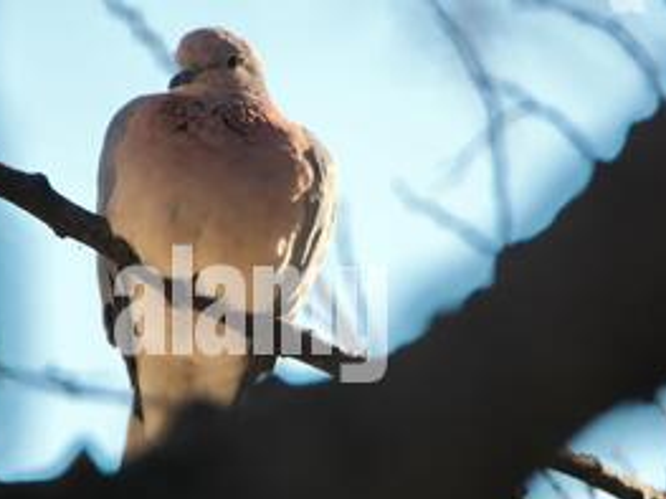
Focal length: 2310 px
width (the bird)	4.2 inches
measured depth of the bird	40.9 inches
